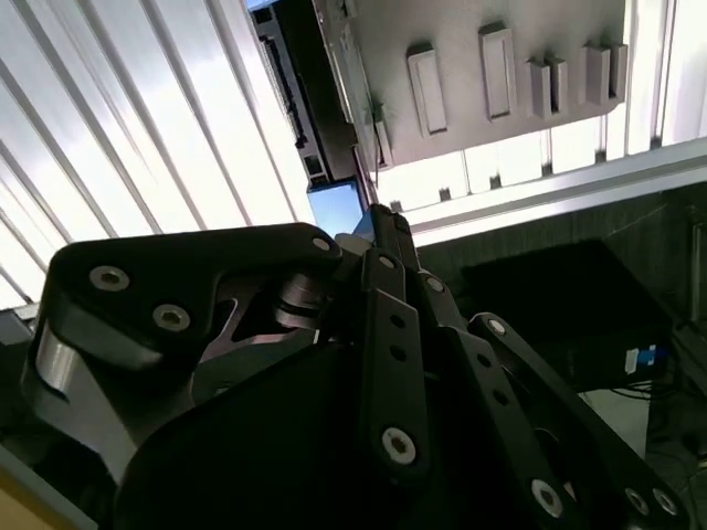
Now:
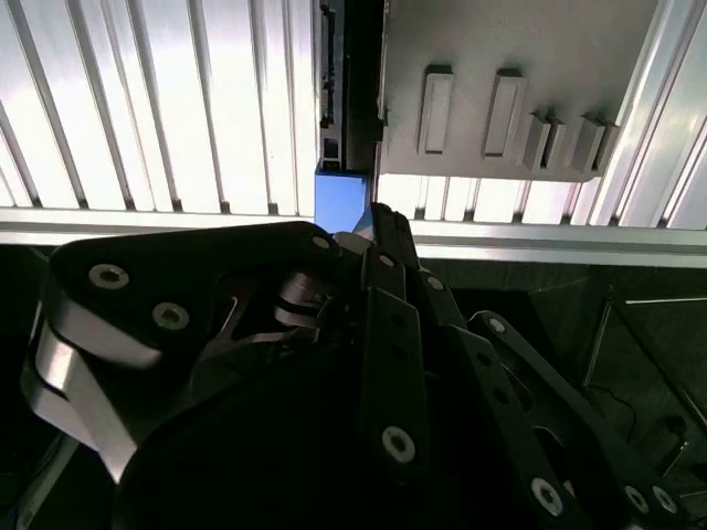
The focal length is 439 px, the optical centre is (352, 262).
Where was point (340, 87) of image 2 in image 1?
[303, 106]
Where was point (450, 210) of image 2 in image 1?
[474, 182]
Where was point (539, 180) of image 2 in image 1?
[558, 125]
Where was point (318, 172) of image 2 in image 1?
[309, 191]
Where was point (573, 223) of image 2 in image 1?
[610, 158]
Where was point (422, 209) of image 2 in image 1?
[446, 189]
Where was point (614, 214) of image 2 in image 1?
[654, 135]
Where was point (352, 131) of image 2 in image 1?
[328, 143]
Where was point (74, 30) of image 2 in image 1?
[86, 123]
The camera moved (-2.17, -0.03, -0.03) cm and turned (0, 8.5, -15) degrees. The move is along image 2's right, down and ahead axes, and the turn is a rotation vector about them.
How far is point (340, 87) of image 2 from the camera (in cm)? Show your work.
Match in image 1: (303, 106)
Lens distortion: small
Corrected for the turn = (303, 106) rotated by (0, -8.5, 15) degrees = (280, 87)
Disparity in x = 280 − 340 = -60 px
Pixels from centre = 280 − 352 = -72 px
Depth = (focal length × move right − pixels from centre × move ahead) ÷ disparity = (439 × (-2.17) − (-72) × (-0.03)) ÷ (-60) = (-952.63 − 2.16) ÷ (-60) = -954.79 ÷ (-60) = 15.9 cm
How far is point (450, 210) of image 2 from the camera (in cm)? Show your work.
Match in image 1: (474, 182)
Lens distortion: small
Corrected for the turn = (474, 182) rotated by (0, -8.5, 15) degrees = (423, 209)
Disparity in x = 423 − 450 = -27 px
Pixels from centre = 423 − 352 = 71 px
Depth = (focal length × move right − pixels from centre × move ahead) ÷ disparity = (439 × (-2.17) − 71 × (-0.03)) ÷ (-27) = (-952.63 − (-2.13)) ÷ (-27) = -950.5 ÷ (-27) = 35.2 cm
